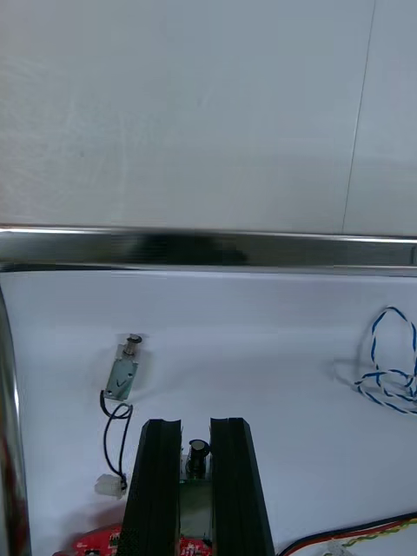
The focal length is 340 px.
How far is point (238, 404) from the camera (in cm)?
16.4
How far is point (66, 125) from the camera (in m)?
0.126
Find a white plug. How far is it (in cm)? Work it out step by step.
Position in the image: (109, 486)
Opposite edges: (96, 483), (123, 487)
Span in the image = √((123 - 96)² + (487 - 483)²) = 27 px
True span ≈ 1.3 cm
Depth = focal length · true span / span in the image = 340 · 1.3 / 27 = 16.4 cm
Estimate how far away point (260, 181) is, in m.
0.139
